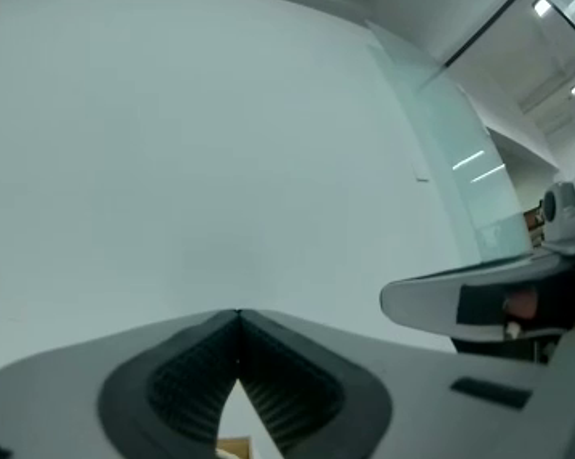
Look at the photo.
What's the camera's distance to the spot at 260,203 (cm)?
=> Roughly 56.1 centimetres.
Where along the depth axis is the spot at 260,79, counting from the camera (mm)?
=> Roughly 667 millimetres.
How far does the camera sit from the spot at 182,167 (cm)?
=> Roughly 49.5 centimetres.
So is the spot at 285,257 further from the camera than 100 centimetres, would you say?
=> Nope.
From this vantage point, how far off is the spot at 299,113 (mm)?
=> Roughly 695 millimetres.
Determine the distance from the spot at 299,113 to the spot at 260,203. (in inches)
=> Roughly 13.3 inches.
